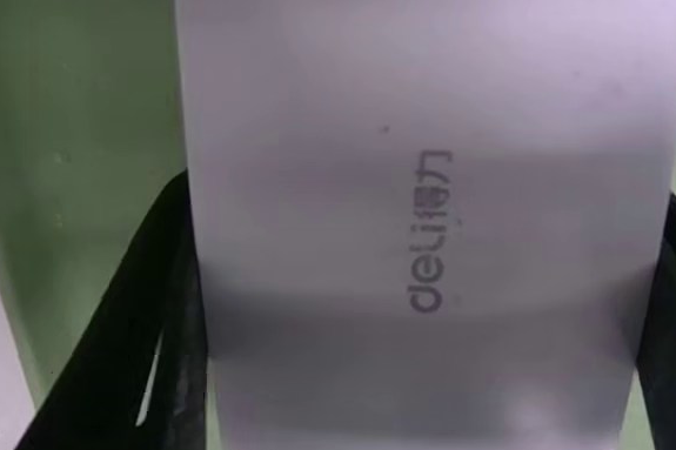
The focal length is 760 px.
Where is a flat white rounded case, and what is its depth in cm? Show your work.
Pixel: (424, 27)
Endpoints: (189, 172), (671, 172)
Span in the image = 671 - 189 = 482 px
True span: about 6.3 cm
Distance from the camera = focal length * true span / span in the image = 760 * 6.3 / 482 = 9.9 cm
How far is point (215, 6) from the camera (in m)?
0.091
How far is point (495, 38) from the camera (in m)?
0.091
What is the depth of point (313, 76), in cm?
9.4
